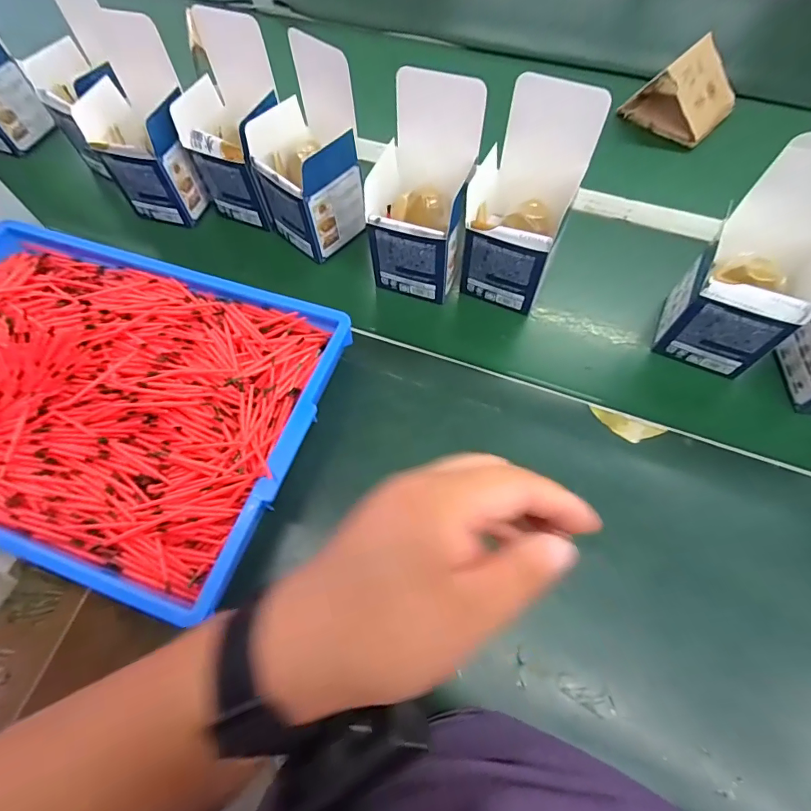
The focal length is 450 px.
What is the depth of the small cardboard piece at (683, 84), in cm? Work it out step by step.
Edges: (618, 115), (712, 33)
Physical size ≈ 15.6 cm
Apparent size = √((712 − 618)² + (115 − 33)²) = 125 px
Distance from the camera = focal length × physical size / apparent size = 450 × 15.6 / 125 = 56.2 cm
